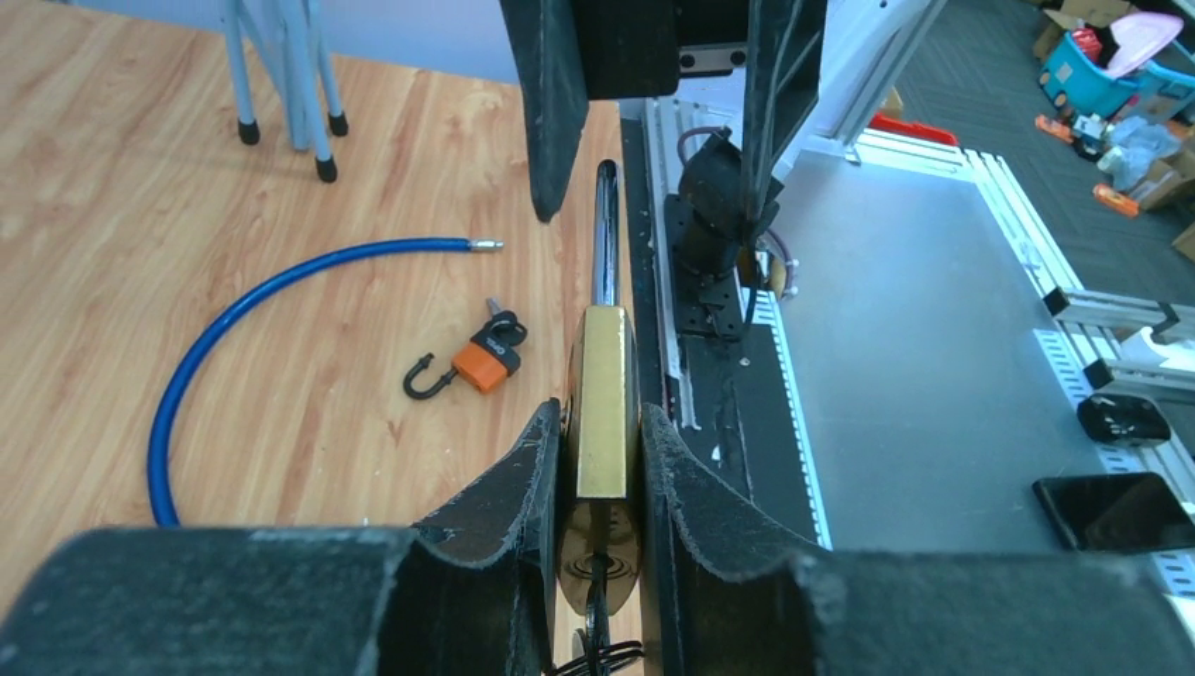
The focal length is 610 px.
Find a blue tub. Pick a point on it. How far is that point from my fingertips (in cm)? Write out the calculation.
Where the fingertips would meet: pixel (602, 415), depth ≈ 14.9 cm
Blue tub: pixel (1077, 83), depth ≈ 306.7 cm
Forward = object depth - fingertip depth = 306.7 - 14.9 = 291.8 cm
Right of the fingertips ≈ 238.9 cm
Down from the fingertips ≈ -134.2 cm
Distance = √(forward² + right² + down²) = √(291.8² + 238.9² + (-134.2)²) = 400.3 cm
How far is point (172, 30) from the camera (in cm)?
70.6
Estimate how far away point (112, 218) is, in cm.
53.7
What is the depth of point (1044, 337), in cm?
72.5
